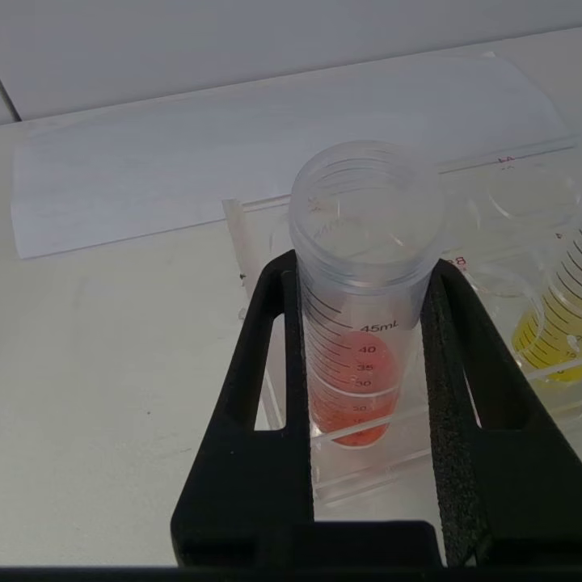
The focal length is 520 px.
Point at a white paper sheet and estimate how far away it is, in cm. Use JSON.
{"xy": [128, 175], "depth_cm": 27.7}
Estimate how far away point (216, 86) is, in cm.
33.2
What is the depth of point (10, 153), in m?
0.294
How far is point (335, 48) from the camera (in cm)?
33.8
